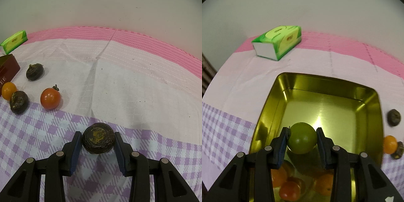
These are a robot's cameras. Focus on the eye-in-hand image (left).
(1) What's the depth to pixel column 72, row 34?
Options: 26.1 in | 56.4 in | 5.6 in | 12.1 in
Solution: 12.1 in
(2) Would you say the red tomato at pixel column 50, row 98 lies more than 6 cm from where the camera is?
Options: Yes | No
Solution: Yes
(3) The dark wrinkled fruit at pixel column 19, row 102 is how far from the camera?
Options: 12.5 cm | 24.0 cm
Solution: 12.5 cm
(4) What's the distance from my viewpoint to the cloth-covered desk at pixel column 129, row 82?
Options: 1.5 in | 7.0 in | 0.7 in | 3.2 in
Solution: 7.0 in
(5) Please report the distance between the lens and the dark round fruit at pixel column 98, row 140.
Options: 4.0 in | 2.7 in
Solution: 4.0 in
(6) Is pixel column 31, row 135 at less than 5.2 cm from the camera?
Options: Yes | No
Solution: No
